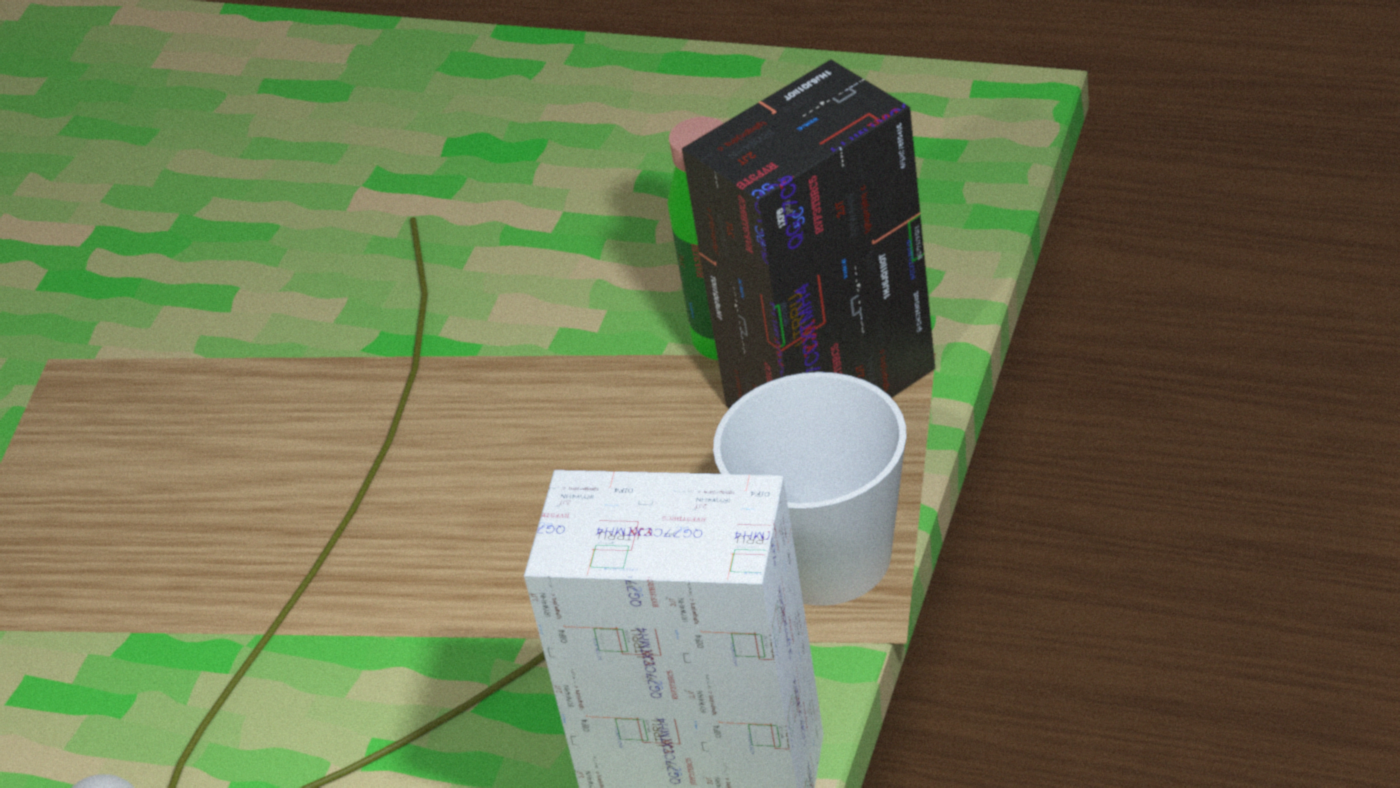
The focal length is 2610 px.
**Question:** Tell me which of the cup at x=824, y=462 and the box at x=676, y=630 is more distant from the lens.
a. the box
b. the cup
**Answer:** b

**Question:** How far away does point x=639, y=291 sit from the point where this was shot?
a. 4.7 ft
b. 7.9 ft
**Answer:** a

**Question:** What's the straight distance from point x=342, y=511 over to point x=892, y=291?
a. 2.0 ft
b. 1.0 ft
c. 4.1 ft
**Answer:** b

**Question:** I'd like the distance from the camera to point x=664, y=662.
a. 6.8 ft
b. 3.6 ft
**Answer:** b

**Question:** Point x=342, y=511 vs point x=705, y=622: is the first one nearer the camera?
a. Yes
b. No
**Answer:** b

**Question:** What is the depth value of point x=960, y=583?
a. 2.3 ft
b. 4.8 ft
c. 6.9 ft
d. 3.3 ft
**Answer:** c

